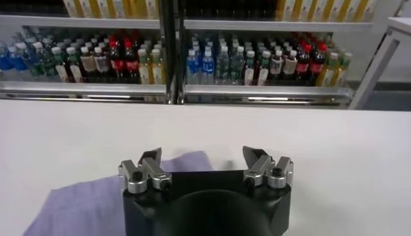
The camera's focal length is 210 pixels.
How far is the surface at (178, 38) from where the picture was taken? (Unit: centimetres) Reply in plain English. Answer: That's 94 centimeters.
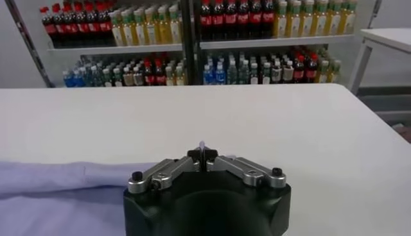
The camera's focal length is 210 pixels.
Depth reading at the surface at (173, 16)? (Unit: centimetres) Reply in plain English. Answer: About 124 centimeters.
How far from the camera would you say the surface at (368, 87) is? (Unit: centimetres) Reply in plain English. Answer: Roughly 205 centimeters.
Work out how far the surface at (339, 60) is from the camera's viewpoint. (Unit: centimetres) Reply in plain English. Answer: 129 centimeters, roughly.
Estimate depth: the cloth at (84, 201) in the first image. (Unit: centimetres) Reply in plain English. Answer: Somewhere near 19 centimeters.
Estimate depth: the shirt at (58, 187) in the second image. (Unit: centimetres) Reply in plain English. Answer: Its depth is about 30 centimeters.
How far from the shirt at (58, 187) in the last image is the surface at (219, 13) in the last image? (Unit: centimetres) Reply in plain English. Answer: About 118 centimeters.
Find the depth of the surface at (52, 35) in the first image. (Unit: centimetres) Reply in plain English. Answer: 116 centimeters, roughly.
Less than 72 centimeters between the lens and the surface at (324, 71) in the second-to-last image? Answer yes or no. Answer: No
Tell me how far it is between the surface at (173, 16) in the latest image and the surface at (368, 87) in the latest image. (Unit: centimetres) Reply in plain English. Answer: Close to 196 centimeters.
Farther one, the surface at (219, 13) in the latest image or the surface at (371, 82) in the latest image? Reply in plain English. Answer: It would be the surface at (371, 82) in the latest image.
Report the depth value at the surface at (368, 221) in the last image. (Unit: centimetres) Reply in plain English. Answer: About 24 centimeters from the camera.
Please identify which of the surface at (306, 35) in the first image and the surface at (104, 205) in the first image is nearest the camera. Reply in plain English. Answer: Pretty sure it's the surface at (104, 205) in the first image.
